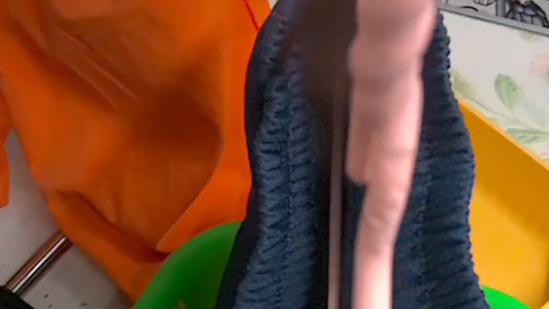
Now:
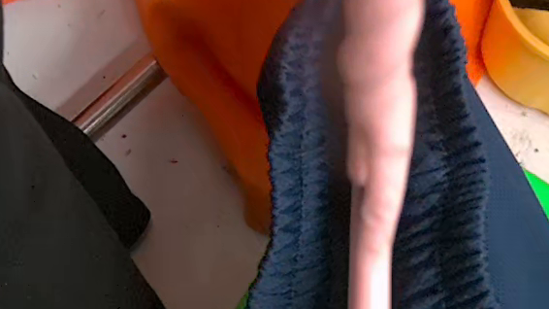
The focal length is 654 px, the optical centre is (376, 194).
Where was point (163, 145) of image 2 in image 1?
[73, 294]
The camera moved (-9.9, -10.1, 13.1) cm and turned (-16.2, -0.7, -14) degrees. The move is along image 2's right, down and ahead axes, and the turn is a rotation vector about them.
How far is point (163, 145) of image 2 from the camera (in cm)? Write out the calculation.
Match in image 1: (73, 294)
Lens distortion: small, but non-square pixels can throw off triangulation
Depth: about 37.1 cm
